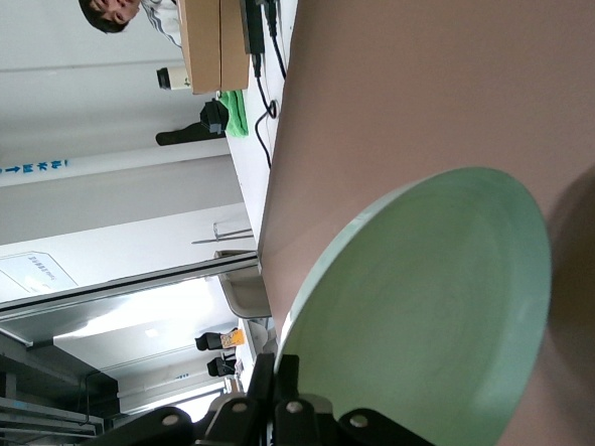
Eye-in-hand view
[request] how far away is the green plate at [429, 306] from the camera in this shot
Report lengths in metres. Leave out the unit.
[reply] 0.185
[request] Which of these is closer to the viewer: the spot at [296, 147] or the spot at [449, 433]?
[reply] spot at [449, 433]
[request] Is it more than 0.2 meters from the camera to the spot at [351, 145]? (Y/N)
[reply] Y
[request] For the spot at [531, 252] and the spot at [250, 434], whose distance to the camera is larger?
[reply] spot at [531, 252]
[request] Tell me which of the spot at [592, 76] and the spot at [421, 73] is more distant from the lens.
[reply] spot at [421, 73]
